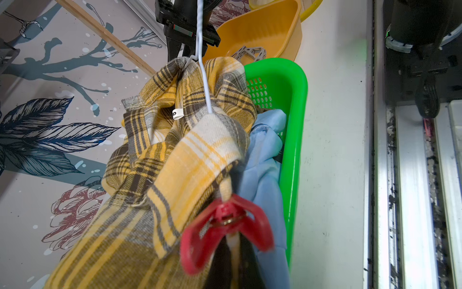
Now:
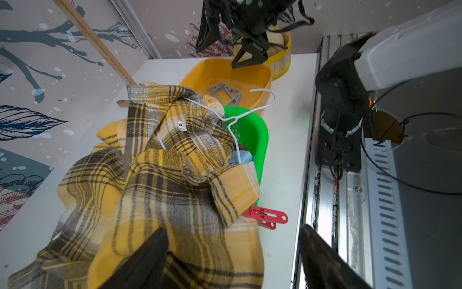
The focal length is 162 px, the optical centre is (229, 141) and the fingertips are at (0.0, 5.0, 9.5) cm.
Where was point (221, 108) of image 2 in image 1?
[240, 67]
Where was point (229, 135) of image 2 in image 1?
[247, 95]
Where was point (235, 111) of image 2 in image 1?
[257, 66]
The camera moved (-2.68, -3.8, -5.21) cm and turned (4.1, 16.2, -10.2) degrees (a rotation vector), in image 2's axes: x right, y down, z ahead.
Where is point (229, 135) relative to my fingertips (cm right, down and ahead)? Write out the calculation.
In image 1: (247, 95)
Lens distortion: small
With the camera's turn undone = (247, 95) rotated by (-4.1, -16.2, 10.2) degrees = (208, 107)
Parallax in y = 107 - 135 = -28 px
Pixels from centre = 107 - 141 = -34 px
Depth = (focal length * move down - pixels from centre * move ahead) / parallax = (162 * (-3.8) - (-34) * (-5.21)) / (-28) = (-615.6 - 177.14) / (-28) = -792.74 / (-28) = 28.3 cm
Right of the camera = (x - centre x) * depth / focal length = (229 - 229) * 28.3 / 162 = 0.0 cm
Down from the camera = (y - centre y) * depth / focal length = (135 - 141) * 28.3 / 162 = -1.0 cm
Offset = (right, down, depth) - fingertips = (0.0, -1.0, 28.3) - (0.0, 5.0, 9.5) = (0.0, -6.0, 18.8) cm
Between the fingers? no
